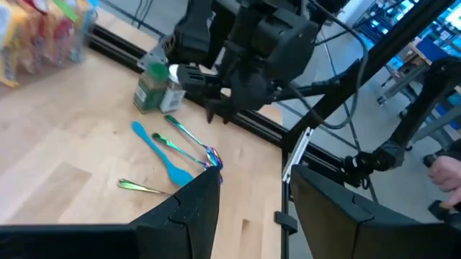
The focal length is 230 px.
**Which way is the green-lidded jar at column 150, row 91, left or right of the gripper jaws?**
left

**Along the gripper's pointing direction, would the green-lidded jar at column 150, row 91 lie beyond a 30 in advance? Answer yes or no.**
no

